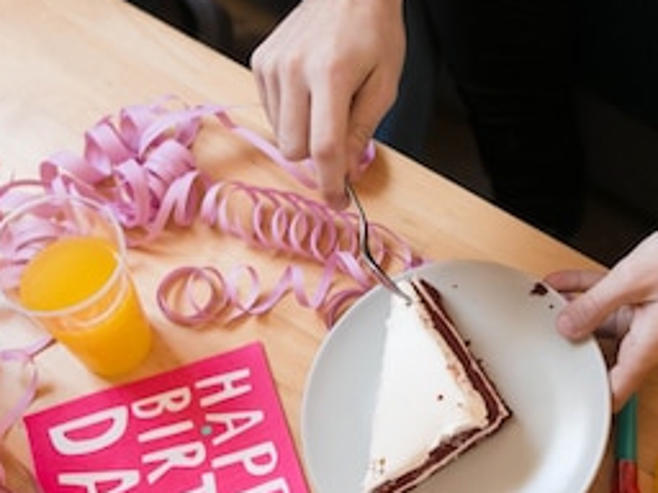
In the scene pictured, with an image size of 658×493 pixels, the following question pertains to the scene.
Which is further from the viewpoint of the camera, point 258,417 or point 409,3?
point 409,3

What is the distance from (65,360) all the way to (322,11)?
0.42 metres

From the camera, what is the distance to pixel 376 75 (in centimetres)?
98

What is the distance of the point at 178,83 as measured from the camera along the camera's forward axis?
3.79ft

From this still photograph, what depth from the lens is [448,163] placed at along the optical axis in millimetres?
1830

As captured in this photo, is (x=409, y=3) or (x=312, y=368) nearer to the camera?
(x=312, y=368)

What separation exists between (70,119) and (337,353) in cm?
42

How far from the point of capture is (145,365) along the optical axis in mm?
1016

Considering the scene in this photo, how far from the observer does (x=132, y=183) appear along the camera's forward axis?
3.49 ft

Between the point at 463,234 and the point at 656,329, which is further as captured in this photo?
the point at 463,234

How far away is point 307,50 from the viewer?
0.96 meters

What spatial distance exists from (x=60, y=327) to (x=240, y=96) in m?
0.33

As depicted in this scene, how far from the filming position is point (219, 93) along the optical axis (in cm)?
114

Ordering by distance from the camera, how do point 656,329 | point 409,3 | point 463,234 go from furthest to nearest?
point 409,3 → point 463,234 → point 656,329

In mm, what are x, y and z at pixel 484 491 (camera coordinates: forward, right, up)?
(890, 139, -219)

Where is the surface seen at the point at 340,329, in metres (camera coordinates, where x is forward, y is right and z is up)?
(0.98, 0.01, -0.08)

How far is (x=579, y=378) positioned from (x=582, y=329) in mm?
46

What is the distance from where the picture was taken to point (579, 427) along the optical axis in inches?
35.0

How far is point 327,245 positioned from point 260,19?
1.07m

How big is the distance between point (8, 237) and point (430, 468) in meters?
0.49

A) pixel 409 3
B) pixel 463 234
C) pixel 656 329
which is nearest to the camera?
pixel 656 329

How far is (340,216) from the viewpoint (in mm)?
1051

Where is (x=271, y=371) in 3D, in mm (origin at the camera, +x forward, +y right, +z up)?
(991, -55, -121)
